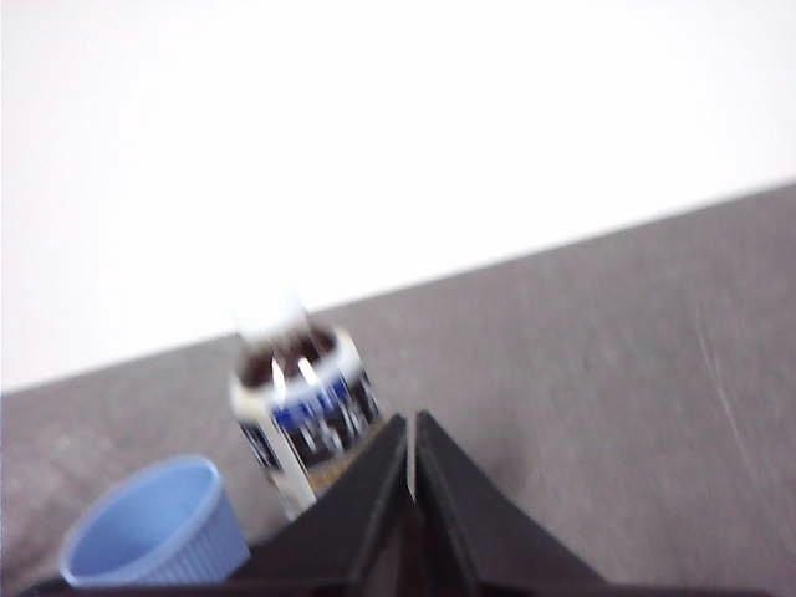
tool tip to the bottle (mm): 123
